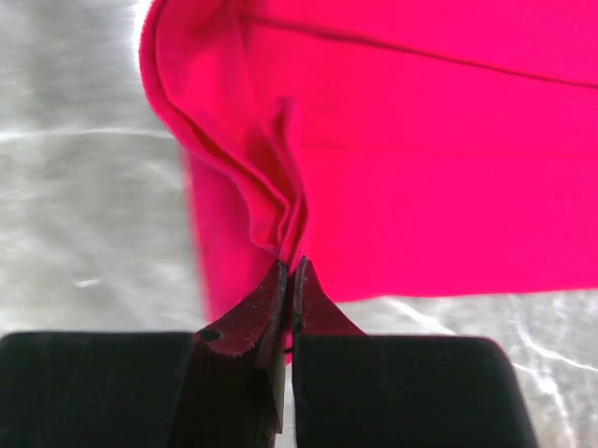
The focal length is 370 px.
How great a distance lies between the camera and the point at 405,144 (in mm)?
235

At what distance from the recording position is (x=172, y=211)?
22.0 cm

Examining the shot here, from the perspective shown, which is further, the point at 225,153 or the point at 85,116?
the point at 85,116

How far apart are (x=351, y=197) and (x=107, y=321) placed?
171mm

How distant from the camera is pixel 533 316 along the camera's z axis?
28.8 cm

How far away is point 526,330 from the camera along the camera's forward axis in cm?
28.9

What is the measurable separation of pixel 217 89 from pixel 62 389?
0.183 m

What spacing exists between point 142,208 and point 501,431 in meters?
0.220

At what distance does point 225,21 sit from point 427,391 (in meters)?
0.207

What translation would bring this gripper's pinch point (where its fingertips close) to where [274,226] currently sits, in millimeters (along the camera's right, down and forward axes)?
(-10, -16, 22)

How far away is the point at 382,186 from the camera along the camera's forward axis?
0.778ft

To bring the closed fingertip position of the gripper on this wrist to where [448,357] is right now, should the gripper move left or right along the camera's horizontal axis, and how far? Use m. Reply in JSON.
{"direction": "right", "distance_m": 0.018}

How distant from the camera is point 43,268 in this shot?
214mm

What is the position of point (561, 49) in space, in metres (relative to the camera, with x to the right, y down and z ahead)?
(0.169, -0.115, 0.241)

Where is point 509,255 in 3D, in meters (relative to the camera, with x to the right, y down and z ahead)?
(0.149, 0.024, 0.267)

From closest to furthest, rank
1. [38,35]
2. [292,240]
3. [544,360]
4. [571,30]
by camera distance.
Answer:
[292,240] < [38,35] < [571,30] < [544,360]

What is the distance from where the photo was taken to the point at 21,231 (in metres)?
0.208

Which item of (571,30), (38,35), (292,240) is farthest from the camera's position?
(571,30)

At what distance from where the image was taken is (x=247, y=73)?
0.202 metres

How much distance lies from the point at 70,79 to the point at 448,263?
0.259 m

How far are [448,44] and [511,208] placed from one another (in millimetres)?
121

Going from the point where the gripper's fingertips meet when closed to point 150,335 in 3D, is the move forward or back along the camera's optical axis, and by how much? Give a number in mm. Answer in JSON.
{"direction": "back", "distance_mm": 115}

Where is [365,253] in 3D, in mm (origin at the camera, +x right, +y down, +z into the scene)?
(39, 21, 243)

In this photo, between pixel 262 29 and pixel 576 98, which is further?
pixel 576 98

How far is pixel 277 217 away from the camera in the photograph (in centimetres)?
17.3

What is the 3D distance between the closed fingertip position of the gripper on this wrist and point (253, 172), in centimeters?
5.3

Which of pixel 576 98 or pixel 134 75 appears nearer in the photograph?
pixel 134 75
